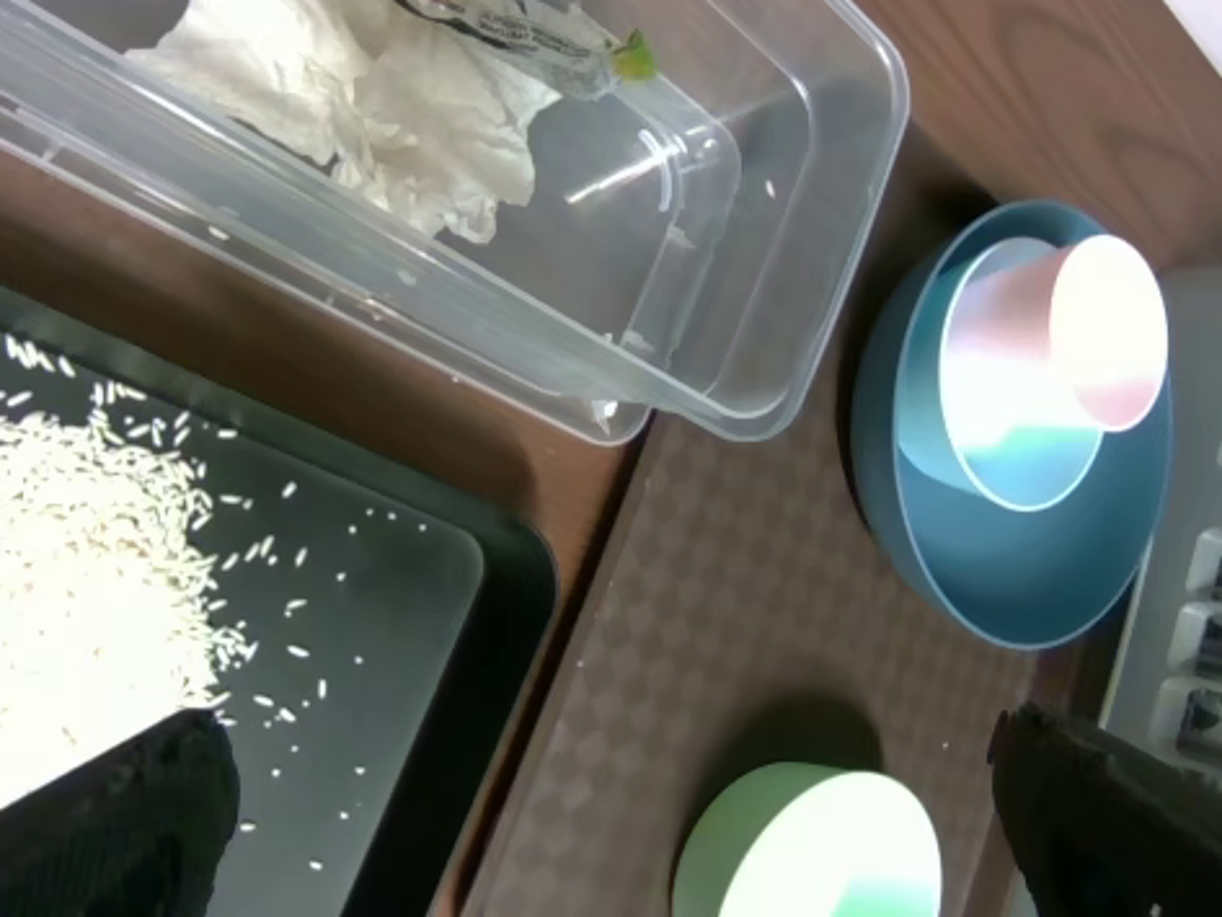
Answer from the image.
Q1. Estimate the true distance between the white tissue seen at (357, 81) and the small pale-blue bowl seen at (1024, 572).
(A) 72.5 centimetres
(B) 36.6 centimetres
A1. B

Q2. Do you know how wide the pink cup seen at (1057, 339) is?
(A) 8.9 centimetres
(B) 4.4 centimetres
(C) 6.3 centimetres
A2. A

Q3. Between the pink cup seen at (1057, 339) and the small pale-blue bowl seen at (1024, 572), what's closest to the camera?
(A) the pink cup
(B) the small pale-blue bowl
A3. A

